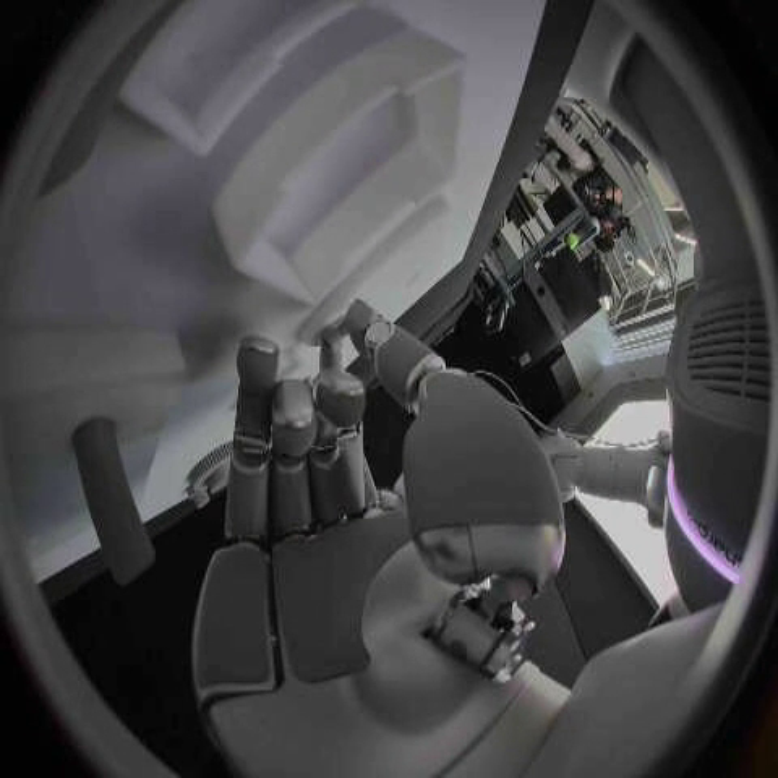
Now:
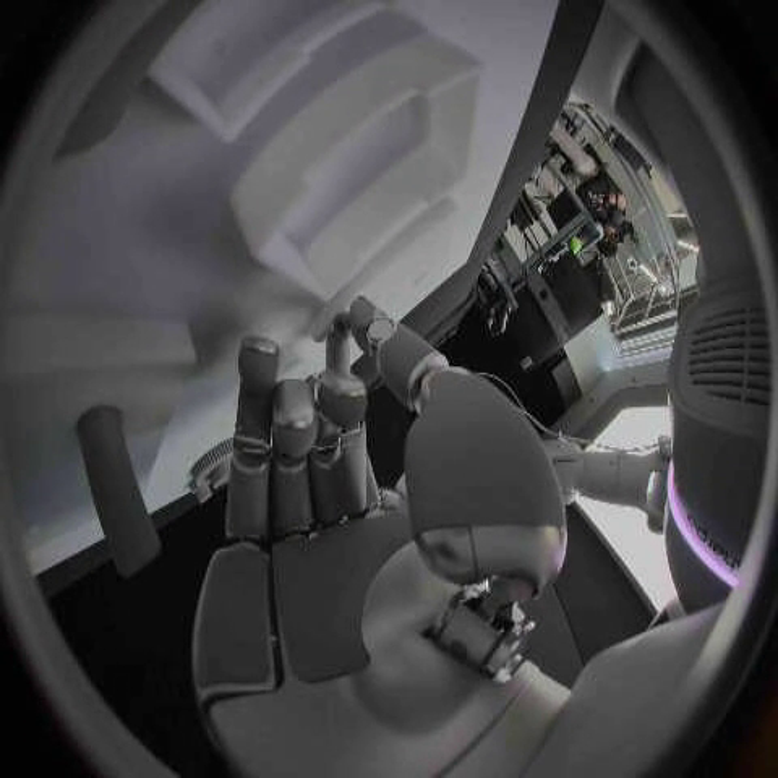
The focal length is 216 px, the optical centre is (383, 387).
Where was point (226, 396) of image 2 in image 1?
[220, 402]
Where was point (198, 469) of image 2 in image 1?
[195, 474]
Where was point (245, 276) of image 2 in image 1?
[234, 283]
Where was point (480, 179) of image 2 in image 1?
[472, 176]
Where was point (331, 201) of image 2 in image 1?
[316, 206]
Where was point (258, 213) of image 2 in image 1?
[240, 222]
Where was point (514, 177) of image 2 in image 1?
[507, 173]
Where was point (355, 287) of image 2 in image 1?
[346, 291]
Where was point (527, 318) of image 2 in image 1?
[525, 315]
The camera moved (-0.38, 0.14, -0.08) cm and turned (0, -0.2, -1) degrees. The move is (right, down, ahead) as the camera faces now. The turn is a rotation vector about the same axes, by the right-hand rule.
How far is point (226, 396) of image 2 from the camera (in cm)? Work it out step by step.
Match in image 1: (220, 402)
Lens distortion: too large to triangulate
Depth ~ 11.4 cm
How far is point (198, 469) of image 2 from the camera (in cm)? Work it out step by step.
Match in image 1: (195, 474)
Lens distortion: too large to triangulate
Depth ~ 14.5 cm
